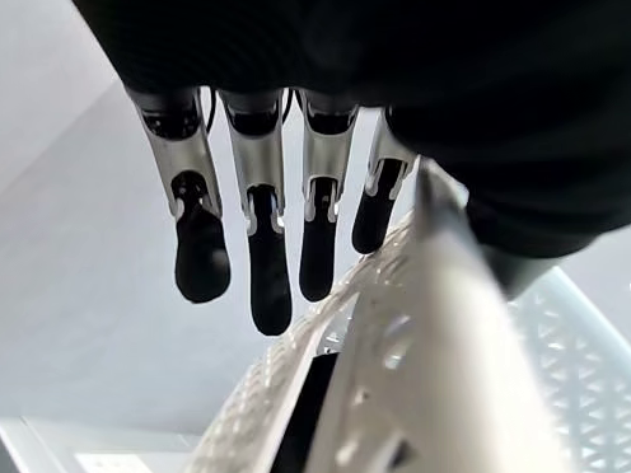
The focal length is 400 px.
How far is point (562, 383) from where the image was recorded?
191mm

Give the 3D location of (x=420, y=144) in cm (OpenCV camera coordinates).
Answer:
(1.7, -1.5, 7.0)

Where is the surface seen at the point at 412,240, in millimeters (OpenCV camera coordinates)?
(22, 1, 93)

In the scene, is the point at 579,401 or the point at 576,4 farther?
the point at 579,401

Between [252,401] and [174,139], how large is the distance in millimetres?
73

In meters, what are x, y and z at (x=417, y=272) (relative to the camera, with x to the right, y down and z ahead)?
(0.021, 0.008, 0.083)

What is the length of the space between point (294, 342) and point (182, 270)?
1.60 inches

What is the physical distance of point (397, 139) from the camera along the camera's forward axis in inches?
2.85

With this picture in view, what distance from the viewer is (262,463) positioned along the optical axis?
69mm

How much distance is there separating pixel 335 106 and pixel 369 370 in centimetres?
7.4

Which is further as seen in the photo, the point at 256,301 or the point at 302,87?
the point at 256,301

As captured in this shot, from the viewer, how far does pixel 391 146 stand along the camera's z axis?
122 millimetres

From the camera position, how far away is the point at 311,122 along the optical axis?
131mm

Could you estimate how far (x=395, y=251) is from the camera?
111 millimetres

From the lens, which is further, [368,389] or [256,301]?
[256,301]

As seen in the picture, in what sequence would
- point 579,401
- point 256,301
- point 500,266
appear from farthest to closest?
point 579,401 → point 256,301 → point 500,266

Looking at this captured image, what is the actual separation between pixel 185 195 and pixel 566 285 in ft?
0.526

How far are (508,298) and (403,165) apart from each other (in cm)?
5.0

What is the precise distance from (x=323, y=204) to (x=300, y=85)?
86 millimetres

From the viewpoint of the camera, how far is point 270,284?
0.144m

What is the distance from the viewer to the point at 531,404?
0.061m

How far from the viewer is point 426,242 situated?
8.8 cm

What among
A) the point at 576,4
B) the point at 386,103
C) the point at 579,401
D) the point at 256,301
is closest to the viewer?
the point at 576,4
